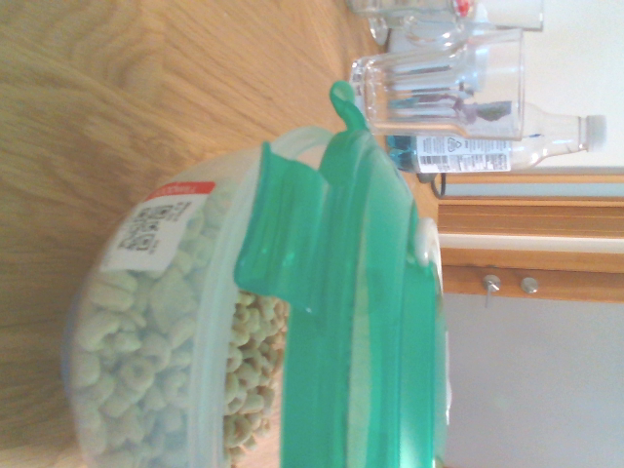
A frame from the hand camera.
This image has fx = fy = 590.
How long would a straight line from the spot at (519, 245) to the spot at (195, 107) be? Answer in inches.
77.1
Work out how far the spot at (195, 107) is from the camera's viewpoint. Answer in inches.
11.3
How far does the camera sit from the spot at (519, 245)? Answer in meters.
2.080
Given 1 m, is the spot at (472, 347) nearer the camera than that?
no
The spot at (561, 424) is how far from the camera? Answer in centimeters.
198.6
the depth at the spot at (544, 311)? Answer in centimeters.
213.3
